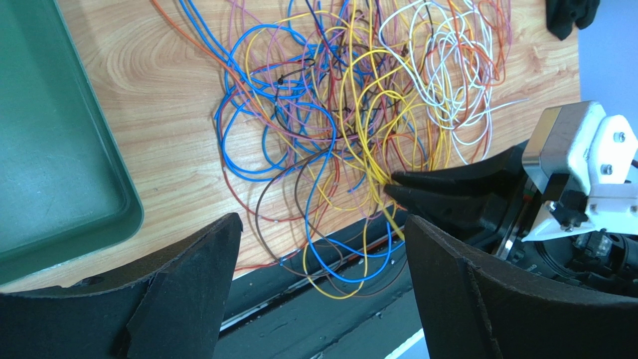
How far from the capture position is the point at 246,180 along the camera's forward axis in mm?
255

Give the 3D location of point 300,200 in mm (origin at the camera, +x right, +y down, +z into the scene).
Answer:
(-20, 15, 282)

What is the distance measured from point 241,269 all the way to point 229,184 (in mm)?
70

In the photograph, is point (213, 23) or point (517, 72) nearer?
point (213, 23)

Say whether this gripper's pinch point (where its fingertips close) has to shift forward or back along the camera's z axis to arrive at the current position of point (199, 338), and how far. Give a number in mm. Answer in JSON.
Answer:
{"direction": "back", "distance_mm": 49}

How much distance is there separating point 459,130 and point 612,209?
26.0 cm

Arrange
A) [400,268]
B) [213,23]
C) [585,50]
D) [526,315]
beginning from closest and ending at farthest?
[526,315], [213,23], [400,268], [585,50]

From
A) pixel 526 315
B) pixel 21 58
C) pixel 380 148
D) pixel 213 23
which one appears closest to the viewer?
pixel 526 315

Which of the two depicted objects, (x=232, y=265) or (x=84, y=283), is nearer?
(x=84, y=283)

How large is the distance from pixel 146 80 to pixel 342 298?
245 mm

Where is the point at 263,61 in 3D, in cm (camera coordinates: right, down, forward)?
(-4.7, -9.5, 25.4)

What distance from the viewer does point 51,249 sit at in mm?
183

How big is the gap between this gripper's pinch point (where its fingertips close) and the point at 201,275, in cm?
6.2

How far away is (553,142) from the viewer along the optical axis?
0.518 ft

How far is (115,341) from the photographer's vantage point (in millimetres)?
61

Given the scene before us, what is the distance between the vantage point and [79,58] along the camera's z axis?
0.185 m

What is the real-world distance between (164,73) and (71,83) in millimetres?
53

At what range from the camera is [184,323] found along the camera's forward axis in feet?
0.294

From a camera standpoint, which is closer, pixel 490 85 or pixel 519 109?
pixel 490 85

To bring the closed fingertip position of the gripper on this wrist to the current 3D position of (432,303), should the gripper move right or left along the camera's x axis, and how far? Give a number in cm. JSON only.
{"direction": "right", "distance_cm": 3.8}

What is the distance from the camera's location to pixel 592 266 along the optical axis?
0.668 feet

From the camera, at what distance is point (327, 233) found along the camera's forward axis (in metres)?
0.300

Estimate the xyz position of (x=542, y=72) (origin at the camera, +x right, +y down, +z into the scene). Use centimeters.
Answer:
(34.4, -17.4, 50.3)

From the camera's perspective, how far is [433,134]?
0.369 metres

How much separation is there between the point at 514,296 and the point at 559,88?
2.034 feet

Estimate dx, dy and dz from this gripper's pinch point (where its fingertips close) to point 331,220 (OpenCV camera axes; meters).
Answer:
(0.008, 0.016, 0.153)

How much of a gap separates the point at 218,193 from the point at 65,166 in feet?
0.307
